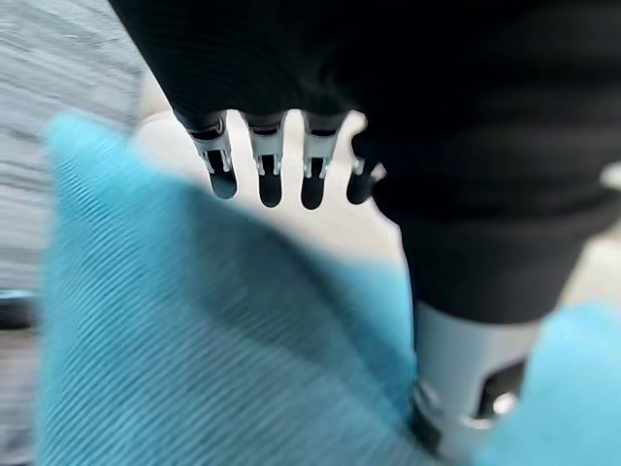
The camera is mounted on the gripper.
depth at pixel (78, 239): 4.2 inches
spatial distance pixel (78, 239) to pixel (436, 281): 4.6 inches
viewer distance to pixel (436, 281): 2.4 inches
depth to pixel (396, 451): 3.1 inches
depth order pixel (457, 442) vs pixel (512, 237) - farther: pixel (457, 442)
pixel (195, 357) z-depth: 3.3 inches
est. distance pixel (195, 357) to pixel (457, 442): 2.9 inches
